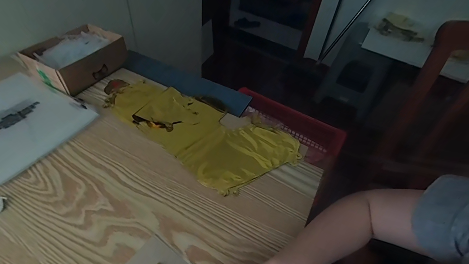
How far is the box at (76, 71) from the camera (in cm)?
60.2
